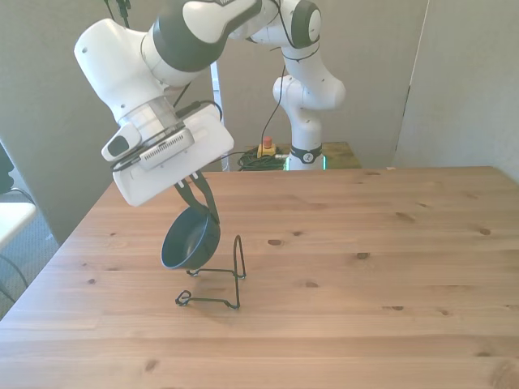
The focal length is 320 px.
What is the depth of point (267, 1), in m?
0.650
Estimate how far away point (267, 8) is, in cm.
66.1
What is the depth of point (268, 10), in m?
0.664
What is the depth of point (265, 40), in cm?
80.4
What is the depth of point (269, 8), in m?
0.663
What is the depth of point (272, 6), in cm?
67.0
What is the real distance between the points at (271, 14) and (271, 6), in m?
0.017
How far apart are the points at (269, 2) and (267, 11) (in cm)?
1.7
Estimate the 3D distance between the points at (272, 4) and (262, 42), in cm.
15.4
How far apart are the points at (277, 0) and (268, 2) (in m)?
0.047
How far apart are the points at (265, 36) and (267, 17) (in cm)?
11.4
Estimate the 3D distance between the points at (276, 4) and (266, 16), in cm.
4.0
